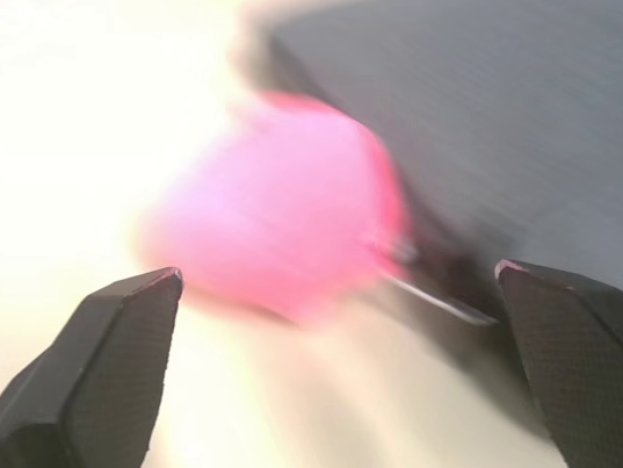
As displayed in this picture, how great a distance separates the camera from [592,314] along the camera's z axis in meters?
0.071

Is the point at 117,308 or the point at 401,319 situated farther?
the point at 401,319

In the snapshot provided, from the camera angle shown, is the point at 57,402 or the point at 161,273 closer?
the point at 57,402

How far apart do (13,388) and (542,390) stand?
8.7 centimetres

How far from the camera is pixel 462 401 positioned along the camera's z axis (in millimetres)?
185

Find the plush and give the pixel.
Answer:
[275, 221]

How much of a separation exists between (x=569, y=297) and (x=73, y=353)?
0.252 feet

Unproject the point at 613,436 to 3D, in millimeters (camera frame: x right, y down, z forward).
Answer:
(43, 29, 66)

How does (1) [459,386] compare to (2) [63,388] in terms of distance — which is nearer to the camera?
(2) [63,388]

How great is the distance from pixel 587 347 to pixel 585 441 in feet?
0.050

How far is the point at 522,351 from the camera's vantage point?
94 millimetres

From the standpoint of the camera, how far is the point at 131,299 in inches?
2.93

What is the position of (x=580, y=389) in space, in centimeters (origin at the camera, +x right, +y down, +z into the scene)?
(4.3, 2.5, 7.3)

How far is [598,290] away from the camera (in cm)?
7.5

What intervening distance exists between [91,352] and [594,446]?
0.249 ft

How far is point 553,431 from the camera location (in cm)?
8.2

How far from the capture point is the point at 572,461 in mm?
76

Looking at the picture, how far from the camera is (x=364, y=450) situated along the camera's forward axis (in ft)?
0.563
